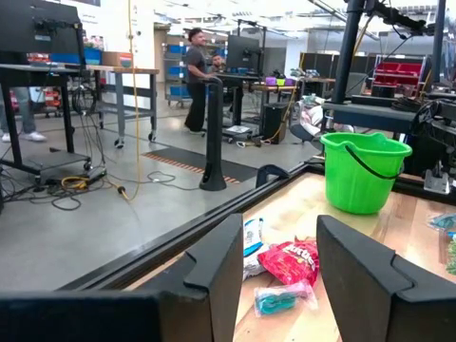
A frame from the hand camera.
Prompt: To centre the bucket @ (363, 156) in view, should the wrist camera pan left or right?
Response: right

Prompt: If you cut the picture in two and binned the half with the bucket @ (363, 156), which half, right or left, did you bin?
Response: right

